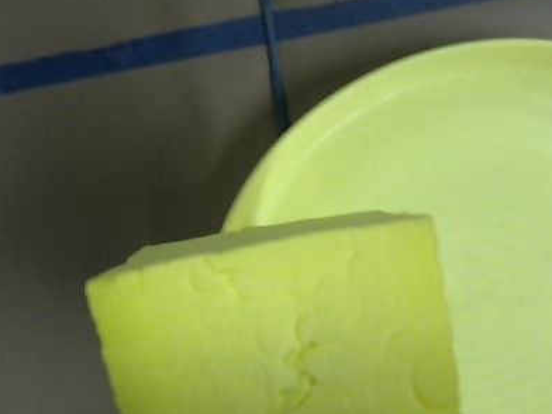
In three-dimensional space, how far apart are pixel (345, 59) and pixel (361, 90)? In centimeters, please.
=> 1.5 centimetres
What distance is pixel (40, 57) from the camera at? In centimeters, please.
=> 22.1 centimetres
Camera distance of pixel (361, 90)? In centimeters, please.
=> 21.2 centimetres
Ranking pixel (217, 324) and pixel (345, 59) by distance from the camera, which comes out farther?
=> pixel (345, 59)
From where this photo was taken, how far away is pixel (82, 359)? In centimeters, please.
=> 25.3 centimetres
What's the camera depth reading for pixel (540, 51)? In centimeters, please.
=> 20.5 centimetres
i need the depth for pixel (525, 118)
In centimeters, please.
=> 22.1 centimetres
